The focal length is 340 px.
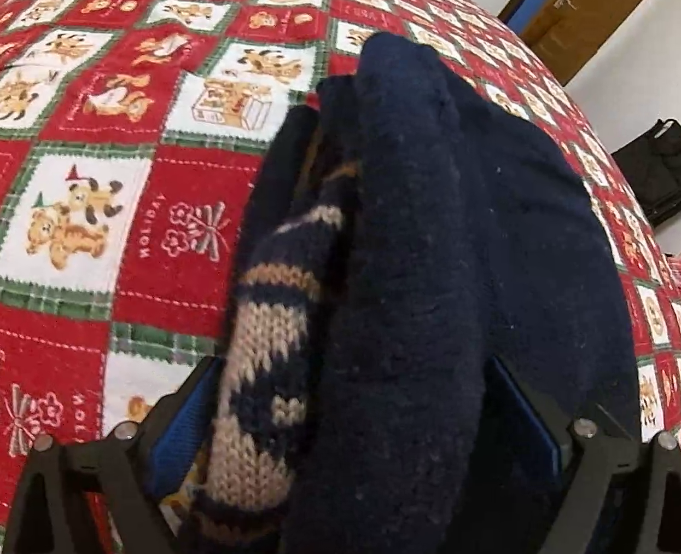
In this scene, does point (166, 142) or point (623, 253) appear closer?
point (166, 142)

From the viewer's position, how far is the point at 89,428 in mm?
85

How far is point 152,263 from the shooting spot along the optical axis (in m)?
0.12

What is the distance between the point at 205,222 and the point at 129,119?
91 millimetres

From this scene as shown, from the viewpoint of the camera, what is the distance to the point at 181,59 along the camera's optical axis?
18.6 cm

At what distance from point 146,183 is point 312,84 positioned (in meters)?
0.14

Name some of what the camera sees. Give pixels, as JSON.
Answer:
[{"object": "small navy knit sweater", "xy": [419, 250]}, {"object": "black bag", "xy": [665, 173]}, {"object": "red patchwork bedspread", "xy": [63, 168]}]

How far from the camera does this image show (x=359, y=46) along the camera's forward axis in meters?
0.26

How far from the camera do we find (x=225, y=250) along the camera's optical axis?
13.6 cm

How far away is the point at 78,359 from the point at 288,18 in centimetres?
33.0

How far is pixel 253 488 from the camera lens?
0.234ft

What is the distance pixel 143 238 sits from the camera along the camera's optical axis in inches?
4.93

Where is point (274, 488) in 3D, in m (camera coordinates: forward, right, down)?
(0.072, -0.017, 0.054)

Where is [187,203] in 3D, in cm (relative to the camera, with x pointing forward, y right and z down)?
(13.9, -7.0, -3.3)

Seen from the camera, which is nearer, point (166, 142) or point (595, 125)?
point (166, 142)

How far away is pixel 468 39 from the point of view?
459mm

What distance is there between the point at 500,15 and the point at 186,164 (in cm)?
246.3

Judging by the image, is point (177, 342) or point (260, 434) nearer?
point (260, 434)
